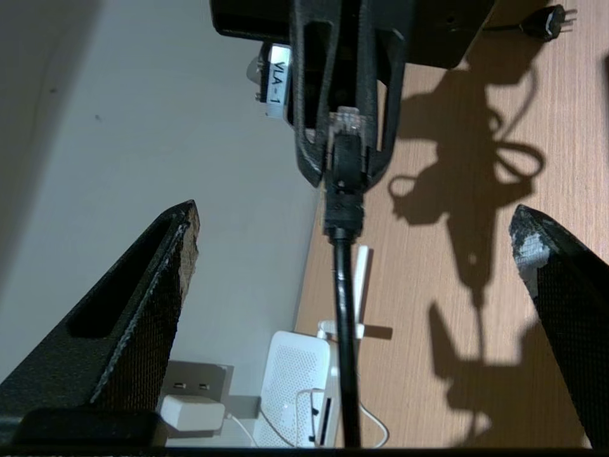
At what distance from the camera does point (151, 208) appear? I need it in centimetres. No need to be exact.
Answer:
53 cm
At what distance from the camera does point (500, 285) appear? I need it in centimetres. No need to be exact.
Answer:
41 cm
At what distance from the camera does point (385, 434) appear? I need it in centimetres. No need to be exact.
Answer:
46 cm
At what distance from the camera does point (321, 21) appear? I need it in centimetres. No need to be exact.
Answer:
14 cm
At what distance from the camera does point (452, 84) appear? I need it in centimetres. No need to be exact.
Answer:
53 cm
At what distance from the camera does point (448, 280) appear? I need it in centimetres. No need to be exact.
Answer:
46 cm
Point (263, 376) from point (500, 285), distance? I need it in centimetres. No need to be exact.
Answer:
36 cm
